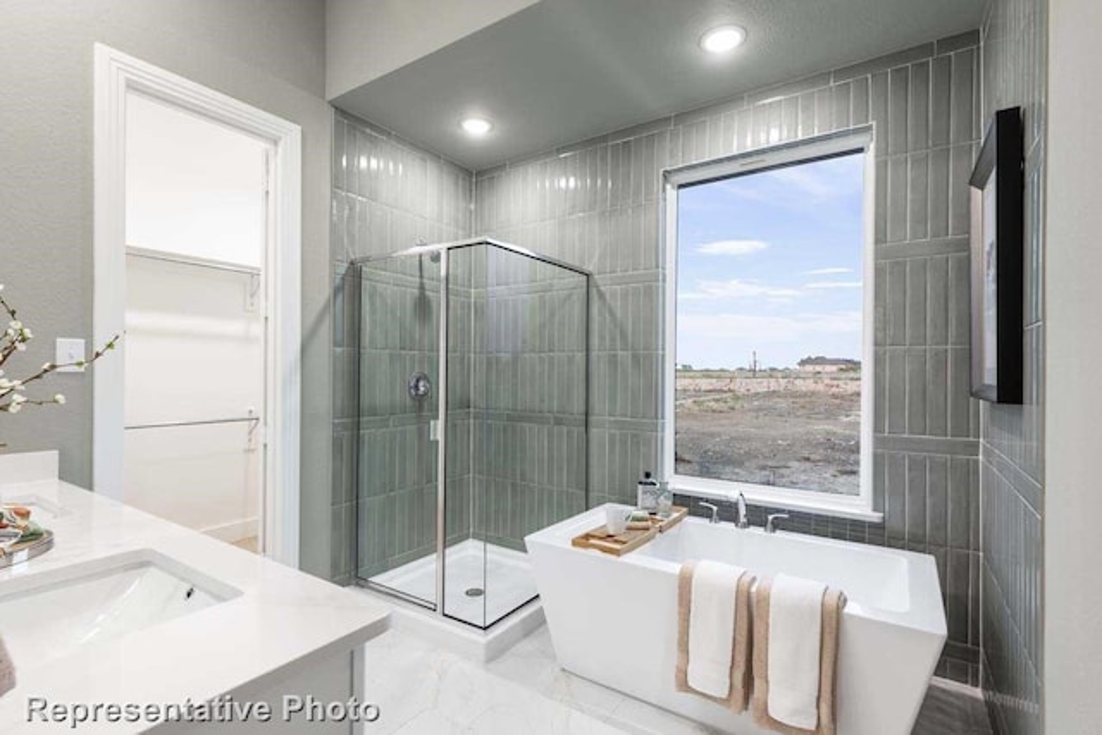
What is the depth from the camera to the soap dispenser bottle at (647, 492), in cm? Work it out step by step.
Edge pixels: (648, 471), (645, 511)
True size across the view ≈ 19.8 cm
Size in the image = √((648 - 645)² + (511 - 471)²) = 40 px
Focal length ≈ 540 px
Depth = focal length × true size / size in the image = 540 × 19.8 / 40 = 267.3 cm
